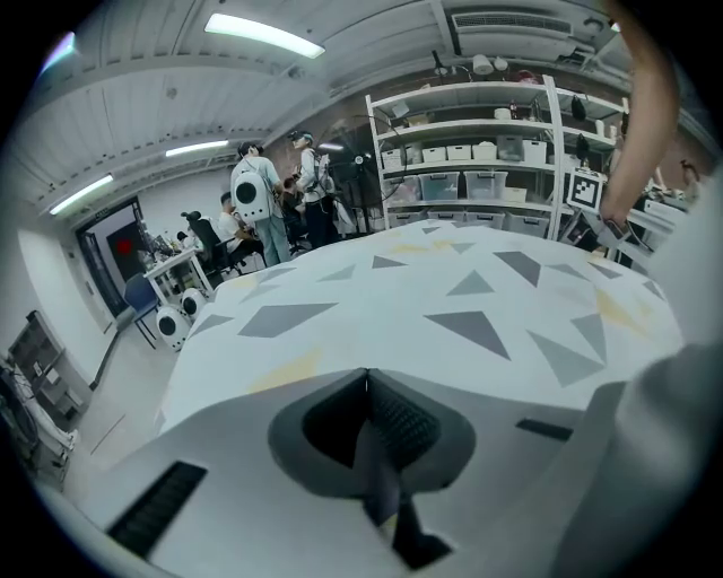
The z-distance from the camera to the surface at (460, 193) is 1.6 m.
Of the pair the surface at (210, 279) and the surface at (491, 187), the one farther out is the surface at (210, 279).
Of the two, the surface at (441, 169) and the surface at (401, 220), the one nearest the camera is the surface at (441, 169).
The segment joining the surface at (409, 173) and the surface at (401, 220) has a length of 0.6 m.
Looking through the camera, the surface at (409, 173) is about 1.8 m away.
